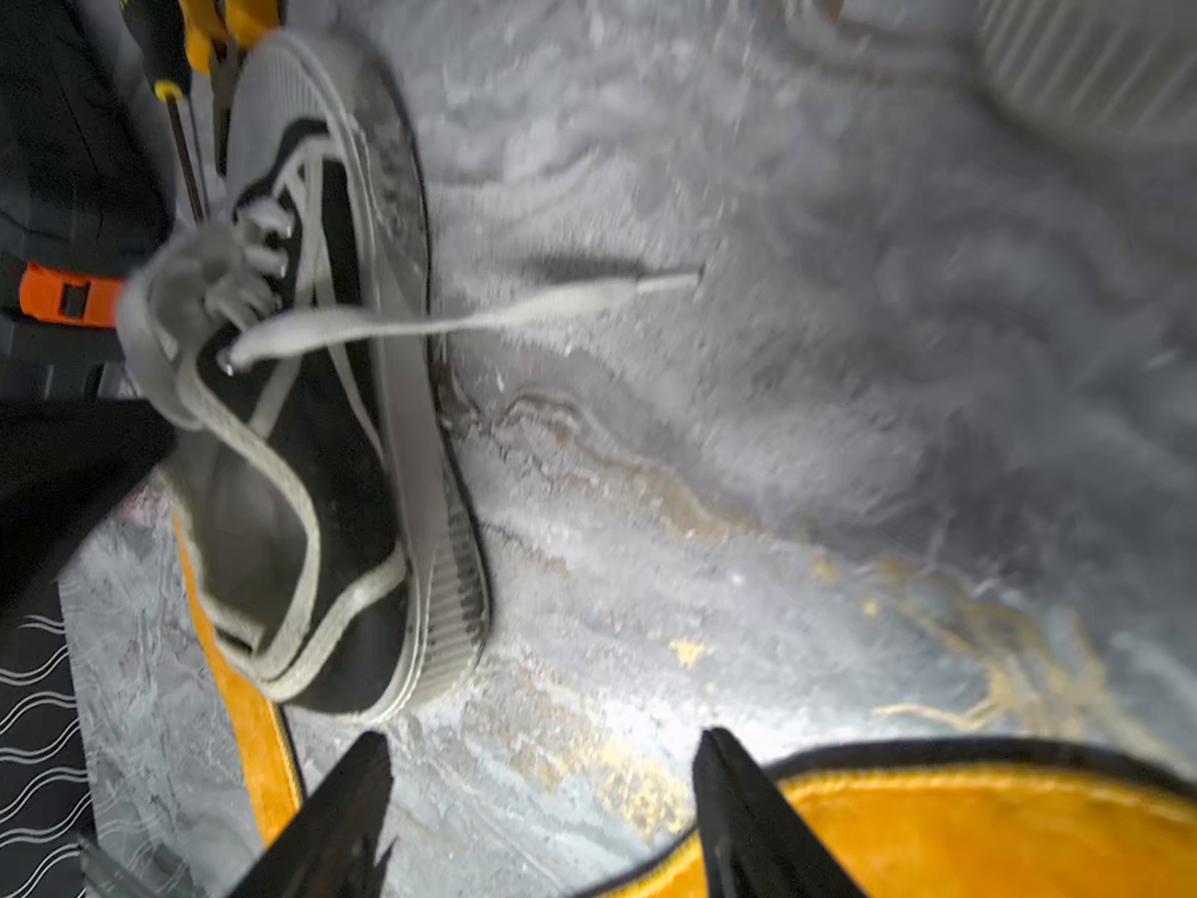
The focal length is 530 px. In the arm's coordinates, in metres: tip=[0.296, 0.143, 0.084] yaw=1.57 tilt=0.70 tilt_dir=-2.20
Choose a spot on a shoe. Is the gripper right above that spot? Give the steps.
Shoe: at (306, 450)
Going straight down, the gripper lands at: (696, 624)
Error right in the picture ≈ -0.104 m
Error up in the picture ≈ 0.048 m
Picture right, in the arm's axes = (cos(yaw), sin(yaw)) = (cos(1.57), sin(1.57)) = (0.001, 1.000)
Picture up, in the arm's axes = (-sin(yaw), cos(yaw)) = (-1.000, 0.001)
Move = error right × picture right + error up × picture up = -0.104 × (0.001, 1.000) + 0.048 × (-1.000, 0.001) = (-0.048, -0.104) m
New position = tip + move = (0.296, 0.143) + (-0.048, -0.104) = (0.248, 0.039) m
Distance to move = √((-0.048)² + (-0.104)²) = 0.115 m
Lined up (within 0.02 m)? 0.115 ≥ 0.02, so no
